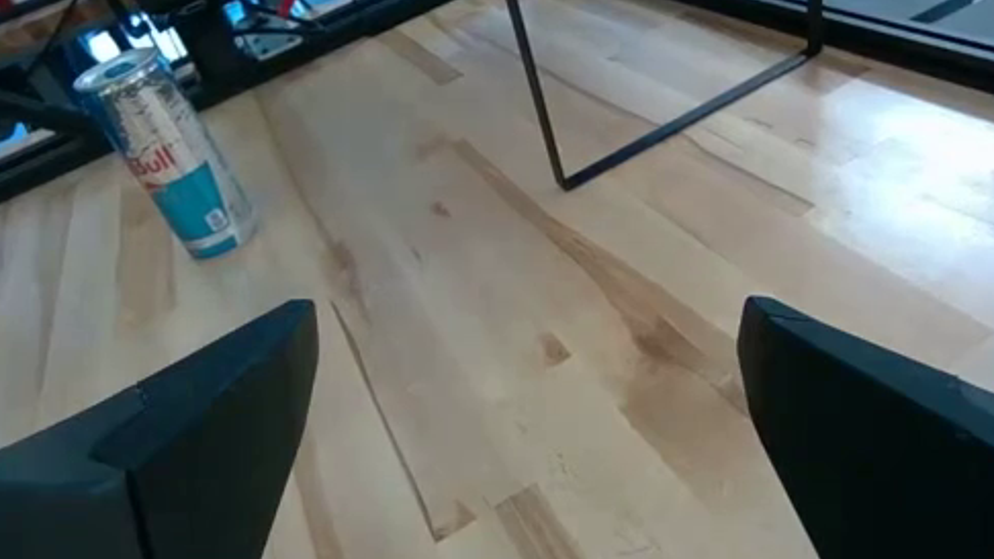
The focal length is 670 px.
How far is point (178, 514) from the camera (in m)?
0.06
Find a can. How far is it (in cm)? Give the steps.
Pixel: (138, 103)
Edges: (110, 60), (234, 246)
Apparent size = √((234 − 110)² + (246 − 60)²) = 224 px
Actual size ≈ 13.8 cm
Distance = focal length × actual size ÷ apparent size = 670 × 13.8 ÷ 224 = 41.3 cm
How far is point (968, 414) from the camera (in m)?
0.07
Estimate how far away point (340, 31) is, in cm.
72.1
